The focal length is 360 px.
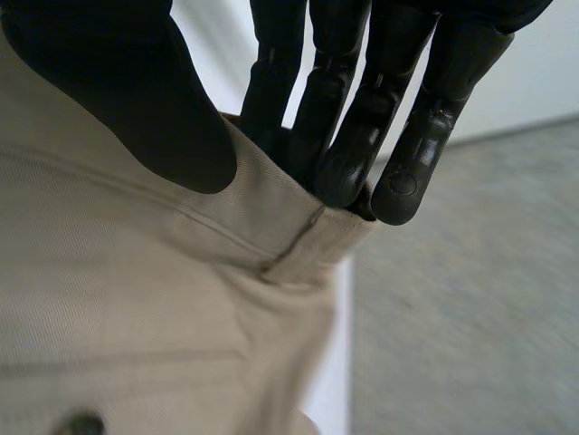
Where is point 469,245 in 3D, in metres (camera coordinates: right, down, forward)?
(0.329, 0.055, 0.639)

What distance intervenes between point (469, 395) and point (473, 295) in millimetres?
155

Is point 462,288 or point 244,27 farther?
point 462,288

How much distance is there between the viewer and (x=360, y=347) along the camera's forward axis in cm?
61.3

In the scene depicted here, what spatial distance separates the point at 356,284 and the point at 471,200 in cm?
27.7

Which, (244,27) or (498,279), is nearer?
(244,27)

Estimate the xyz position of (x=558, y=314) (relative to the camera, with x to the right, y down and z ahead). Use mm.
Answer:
(401, 146, 520)

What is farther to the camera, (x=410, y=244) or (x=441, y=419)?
(x=410, y=244)

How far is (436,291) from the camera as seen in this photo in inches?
24.22

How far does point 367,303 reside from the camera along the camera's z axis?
65.6cm

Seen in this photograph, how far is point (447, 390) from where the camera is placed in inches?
20.62

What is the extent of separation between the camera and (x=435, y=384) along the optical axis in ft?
1.753

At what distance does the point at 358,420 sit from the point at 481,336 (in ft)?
0.756

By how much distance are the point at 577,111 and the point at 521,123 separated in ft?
0.303

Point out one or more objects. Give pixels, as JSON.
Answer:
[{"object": "shorts", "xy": [137, 307]}]

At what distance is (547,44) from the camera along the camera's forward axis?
0.590 meters

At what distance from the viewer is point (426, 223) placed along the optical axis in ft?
2.302

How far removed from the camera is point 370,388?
1.868 ft
